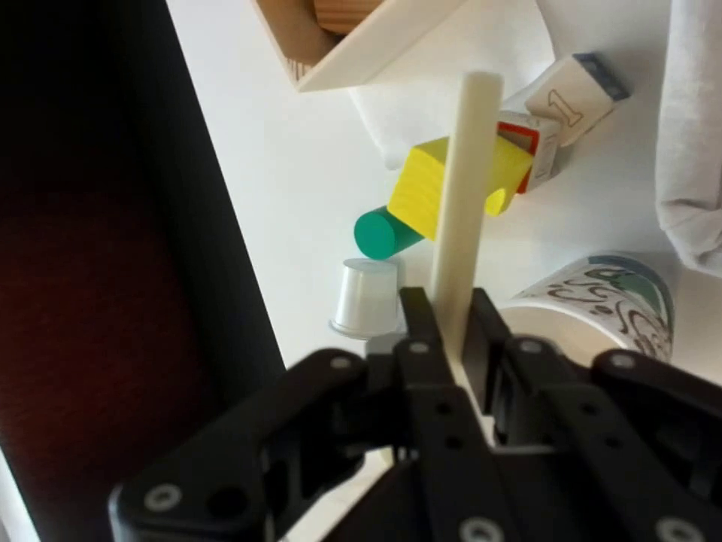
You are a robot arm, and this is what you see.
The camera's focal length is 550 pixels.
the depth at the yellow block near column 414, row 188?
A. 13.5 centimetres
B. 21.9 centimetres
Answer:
B. 21.9 centimetres
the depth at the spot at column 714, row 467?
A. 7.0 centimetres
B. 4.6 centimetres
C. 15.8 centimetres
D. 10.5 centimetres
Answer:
D. 10.5 centimetres
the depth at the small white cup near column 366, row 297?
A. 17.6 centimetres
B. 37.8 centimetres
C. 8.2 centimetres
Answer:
B. 37.8 centimetres
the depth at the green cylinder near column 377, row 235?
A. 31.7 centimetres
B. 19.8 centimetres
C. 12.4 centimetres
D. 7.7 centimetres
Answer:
A. 31.7 centimetres
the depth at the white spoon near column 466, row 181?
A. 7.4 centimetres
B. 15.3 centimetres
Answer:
B. 15.3 centimetres
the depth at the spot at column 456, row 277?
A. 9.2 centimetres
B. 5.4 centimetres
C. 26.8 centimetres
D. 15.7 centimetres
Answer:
D. 15.7 centimetres
